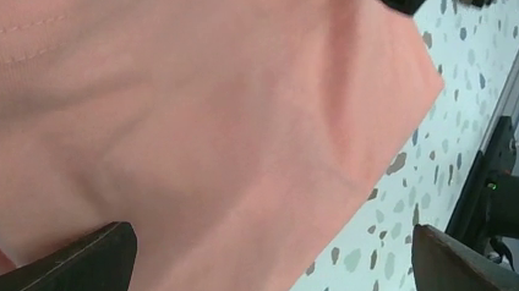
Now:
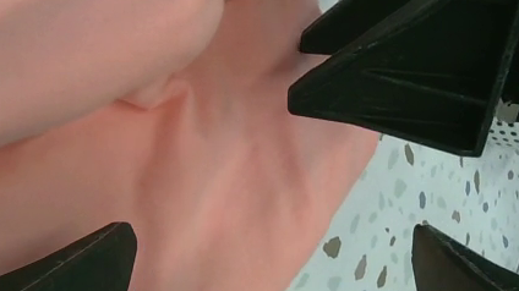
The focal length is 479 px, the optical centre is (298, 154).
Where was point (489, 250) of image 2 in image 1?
[463, 89]
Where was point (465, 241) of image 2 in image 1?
[437, 74]
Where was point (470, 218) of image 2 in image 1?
[444, 44]
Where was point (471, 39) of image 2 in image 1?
out of view
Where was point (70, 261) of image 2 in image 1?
on the gripper
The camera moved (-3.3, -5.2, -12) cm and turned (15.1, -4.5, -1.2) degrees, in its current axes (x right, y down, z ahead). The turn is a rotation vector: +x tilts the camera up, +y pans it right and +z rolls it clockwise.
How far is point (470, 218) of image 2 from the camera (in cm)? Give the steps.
Match in image 1: (444, 44)
Lens distortion: small
Without the rotation = (444, 44) rotated by (-15.1, 4.5, 1.2) degrees = (483, 174)
Shift in y = 174 - 218 = -44 px
Pixels from centre = 174 - 154 = 20 px
Depth = (focal length × move down - pixels from centre × move ahead) / shift = (479 × (-5.2) - 20 × (-12)) / (-44) = (-2490.8 - (-240)) / (-44) = -2250.8 / (-44) = 51.2 cm
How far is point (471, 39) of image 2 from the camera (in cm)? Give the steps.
Match in image 1: out of view, so can't triangulate
Depth ≈ 17.1 cm
